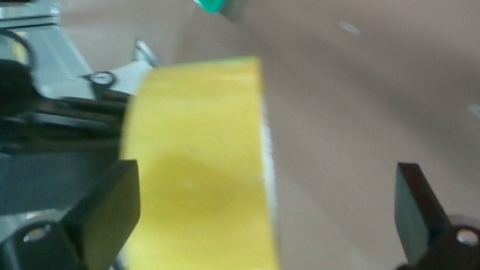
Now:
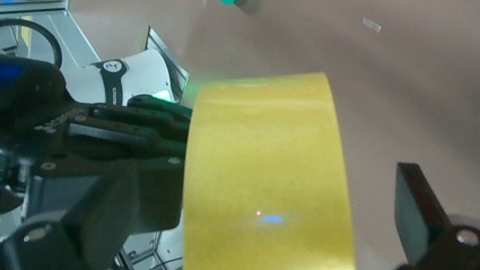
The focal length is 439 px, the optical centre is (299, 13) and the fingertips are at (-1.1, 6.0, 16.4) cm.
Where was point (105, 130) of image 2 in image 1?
[68, 117]
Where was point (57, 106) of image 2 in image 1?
[25, 100]
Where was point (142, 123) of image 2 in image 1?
[104, 111]
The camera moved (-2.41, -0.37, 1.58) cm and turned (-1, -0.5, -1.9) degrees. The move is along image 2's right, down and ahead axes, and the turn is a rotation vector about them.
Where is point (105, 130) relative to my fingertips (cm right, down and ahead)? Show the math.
Match in image 1: (68, 117)
Lens distortion: small
Without the rotation = (68, 117) rotated by (1, 0.5, 1.9) degrees = (71, 101)
Disparity in x = 71 - 105 = -34 px
Pixels from centre = 71 - 299 = -228 px
Depth = (focal length · move right - pixels from centre · move ahead) / disparity = (439 · (-2.41) - (-228) · 1.58) / (-34) = (-1057.99 - (-360.24)) / (-34) = -697.75 / (-34) = 20.5 cm
Right of the camera = (x - centre x) · depth / focal length = (105 - 299) · 20.5 / 439 = -9.1 cm
Down from the camera = (y - centre y) · depth / focal length = (130 - 13) · 20.5 / 439 = 5.5 cm
From the fingertips = (right, down, depth) - fingertips = (-9.1, 5.5, 20.5) - (-1.1, 6.0, 16.4) = (-8.0, -0.5, 4.1) cm
Between the fingers? no
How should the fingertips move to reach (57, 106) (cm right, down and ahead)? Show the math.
Match in image 1: (25, 100)
Lens distortion: small
Without the rotation = (25, 100) rotated by (1, 0.5, 1.9) degrees = (29, 83)
Disparity in x = 29 - 57 = -28 px
Pixels from centre = 29 - 299 = -270 px
Depth = (focal length · move right - pixels from centre · move ahead) / disparity = (439 · (-2.41) - (-270) · 1.58) / (-28) = (-1057.99 - (-426.6)) / (-28) = -631.39 / (-28) = 22.5 cm
Right of the camera ≈ -12.6 cm
Down from the camera ≈ 4.9 cm
From the fingertips = (right, down, depth) - fingertips = (-12.6, 4.9, 22.5) - (-1.1, 6.0, 16.4) = (-11.5, -1.1, 6.1) cm
Between the fingers? no
